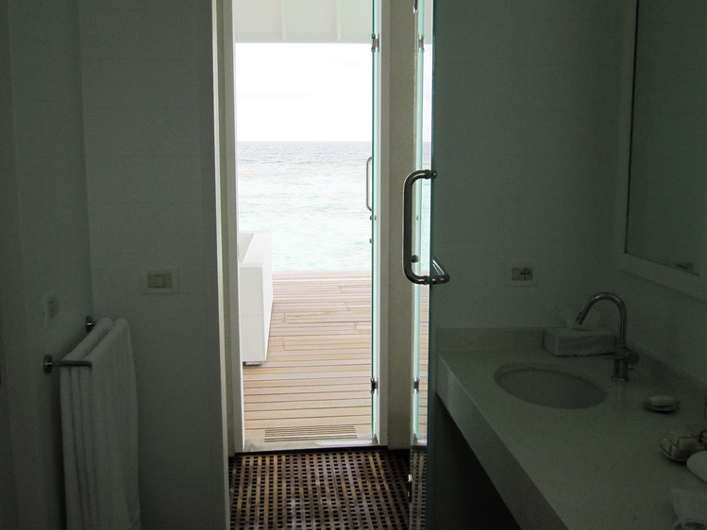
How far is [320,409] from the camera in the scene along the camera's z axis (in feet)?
13.6

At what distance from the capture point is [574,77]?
93.3 inches

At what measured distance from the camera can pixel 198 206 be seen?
8.15 ft

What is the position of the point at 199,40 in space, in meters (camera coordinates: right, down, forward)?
(-0.49, -0.71, 2.41)

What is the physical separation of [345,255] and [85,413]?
36.6 ft

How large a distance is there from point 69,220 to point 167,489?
1.01m

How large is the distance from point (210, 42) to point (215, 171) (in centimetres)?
40

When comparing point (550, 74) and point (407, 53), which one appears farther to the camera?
point (407, 53)

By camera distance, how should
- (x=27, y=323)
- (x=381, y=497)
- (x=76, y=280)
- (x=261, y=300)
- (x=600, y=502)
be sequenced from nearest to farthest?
(x=600, y=502) → (x=27, y=323) → (x=76, y=280) → (x=381, y=497) → (x=261, y=300)

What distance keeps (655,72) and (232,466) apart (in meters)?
2.45

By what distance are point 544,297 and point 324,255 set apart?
10.9m

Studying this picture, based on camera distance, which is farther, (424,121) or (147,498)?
(147,498)

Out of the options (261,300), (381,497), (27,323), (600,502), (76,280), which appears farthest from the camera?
(261,300)

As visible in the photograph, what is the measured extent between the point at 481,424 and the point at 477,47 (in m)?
1.17

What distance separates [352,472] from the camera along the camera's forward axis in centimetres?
339

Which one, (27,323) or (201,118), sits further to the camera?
(201,118)

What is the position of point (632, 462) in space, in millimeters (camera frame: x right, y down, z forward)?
(592, 419, 1584)

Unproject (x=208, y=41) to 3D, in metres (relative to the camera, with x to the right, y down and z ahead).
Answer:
(-0.46, -0.71, 2.41)

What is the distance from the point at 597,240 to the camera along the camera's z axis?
2460mm

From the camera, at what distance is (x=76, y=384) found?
6.82 feet

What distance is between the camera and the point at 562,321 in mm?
2482

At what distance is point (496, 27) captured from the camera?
2.34m

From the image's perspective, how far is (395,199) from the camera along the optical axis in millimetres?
3370
